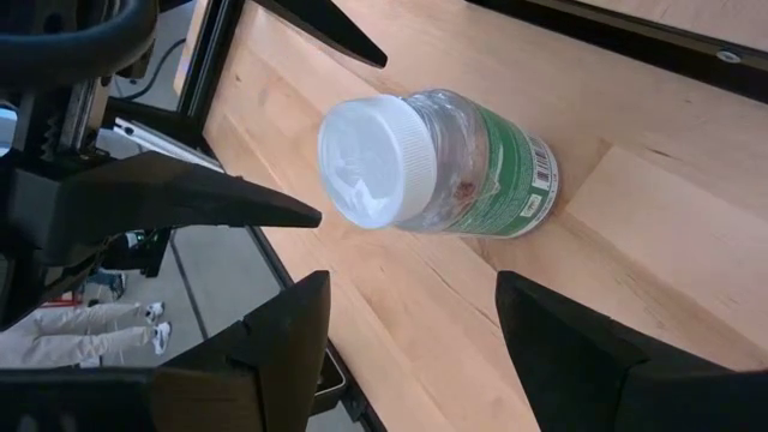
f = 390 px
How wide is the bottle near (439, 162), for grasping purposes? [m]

About 0.057 m

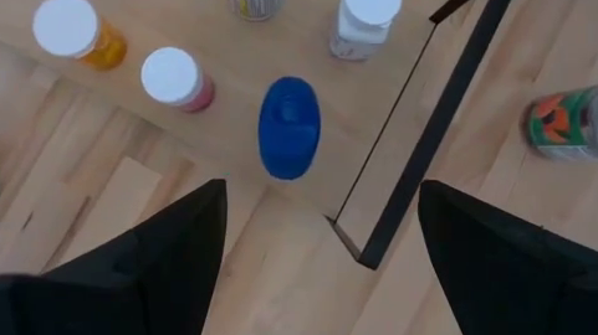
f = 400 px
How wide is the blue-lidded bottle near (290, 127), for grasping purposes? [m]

About 0.040 m

